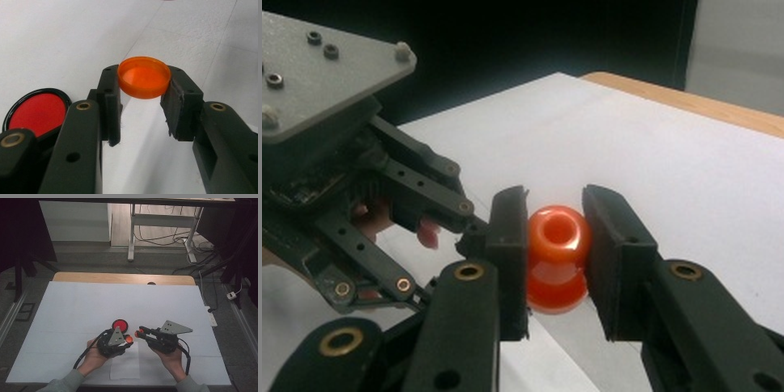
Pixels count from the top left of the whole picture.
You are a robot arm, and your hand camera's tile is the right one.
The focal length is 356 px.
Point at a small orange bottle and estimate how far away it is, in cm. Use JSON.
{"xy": [558, 252], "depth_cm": 8.9}
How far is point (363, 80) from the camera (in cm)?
11.7
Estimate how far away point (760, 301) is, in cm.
22.1
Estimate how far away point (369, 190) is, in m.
0.167
